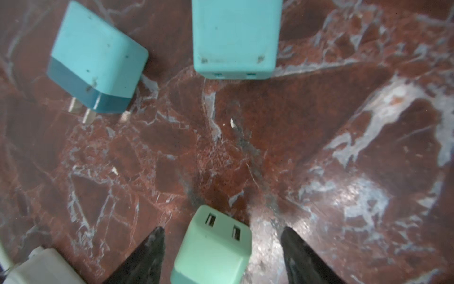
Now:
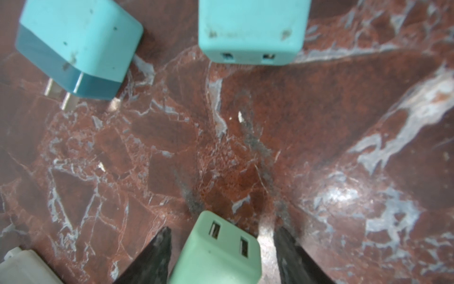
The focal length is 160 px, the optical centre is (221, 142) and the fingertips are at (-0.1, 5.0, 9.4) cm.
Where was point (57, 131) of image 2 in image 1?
[76, 141]
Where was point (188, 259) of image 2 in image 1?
[188, 244]
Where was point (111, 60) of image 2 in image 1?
[123, 81]
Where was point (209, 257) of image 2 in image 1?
[206, 241]
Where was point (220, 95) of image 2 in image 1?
[214, 105]
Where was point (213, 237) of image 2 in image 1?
[209, 225]
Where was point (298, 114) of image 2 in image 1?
[280, 119]
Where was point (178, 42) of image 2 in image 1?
[177, 62]
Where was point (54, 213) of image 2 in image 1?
[73, 214]
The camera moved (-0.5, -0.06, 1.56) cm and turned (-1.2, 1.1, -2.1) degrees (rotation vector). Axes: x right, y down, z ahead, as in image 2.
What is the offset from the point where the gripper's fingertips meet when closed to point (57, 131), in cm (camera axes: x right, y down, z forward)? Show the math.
In image 1: (76, 141)
Lens distortion: small
Corrected for the turn = (76, 141) rotated by (1.2, -1.1, 2.1) degrees = (70, 132)
Parallax in x = 70 − 57 = 13 px
Pixels from centre = 70 − 221 = -151 px
Depth = (focal length × move right − pixels from centre × move ahead) / parallax = (160 × (-0.5) − (-151) × 1.56) / 13 = (-80 − (-235.56)) / 13 = 155.56 / 13 = 12.0 cm
Right of the camera = (x − centre x) × depth / focal length = (57 − 221) × 12.0 / 160 = -12.3 cm
Down from the camera = (y − centre y) × depth / focal length = (131 − 142) × 12.0 / 160 = -0.8 cm
From the fingertips = (right, down, depth) − fingertips = (-12.3, -0.8, 12.0) − (-0.1, 5.0, 9.4) = (-12.2, -5.8, 2.6) cm
Between the fingers? no
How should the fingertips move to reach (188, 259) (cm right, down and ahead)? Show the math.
In image 1: (188, 244)
Lens distortion: small
Corrected for the turn = (188, 244) rotated by (1.2, -1.1, 2.1) degrees = (182, 238)
Parallax in y = 238 − 259 = -21 px
Pixels from centre = 238 − 142 = 96 px
Depth = (focal length × move down − pixels from centre × move ahead) / parallax = (160 × (-0.06) − 96 × 1.56) / (-21) = (-9.6 − 149.76) / (-21) = -159.36 / (-21) = 7.6 cm
Right of the camera ≈ -1.6 cm
Down from the camera ≈ 5.2 cm
From the fingertips = (right, down, depth) − fingertips = (-1.6, 5.2, 7.6) − (-0.1, 5.0, 9.4) = (-1.5, 0.2, -1.8) cm
Between the fingers? yes
